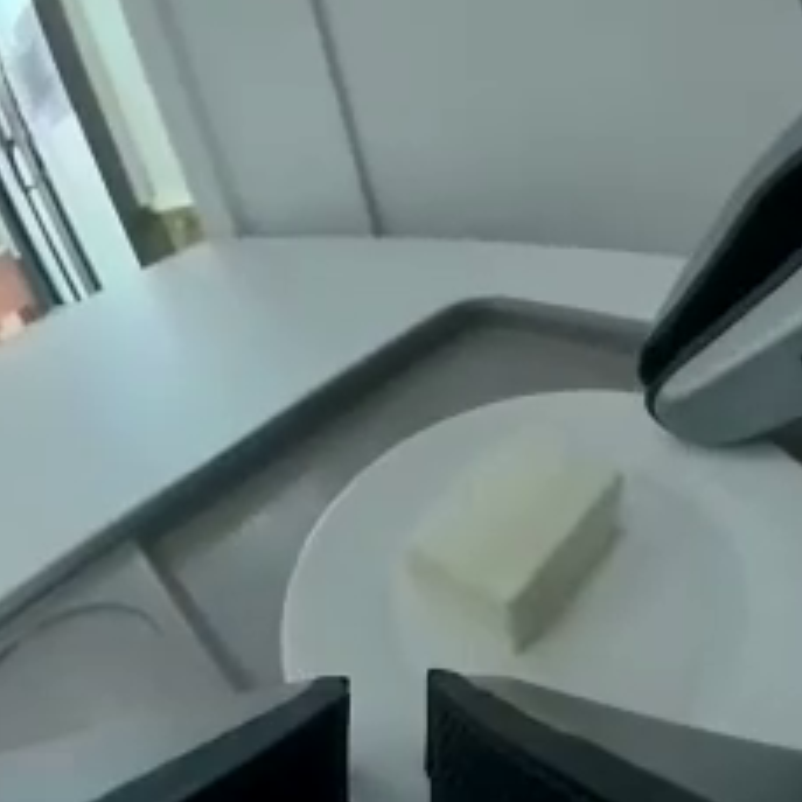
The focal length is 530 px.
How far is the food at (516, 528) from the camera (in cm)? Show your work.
Actual span ~ 4.4 cm
Edge pixels: (457, 485), (587, 580)
Span in the image = sqrt((587 - 457)**2 + (580 - 485)**2) = 161 px
Depth = focal length * actual span / span in the image = 530 * 4.4 / 161 = 14.5 cm
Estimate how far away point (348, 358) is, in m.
0.316
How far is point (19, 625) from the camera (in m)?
0.167
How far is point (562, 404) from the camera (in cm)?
17.3
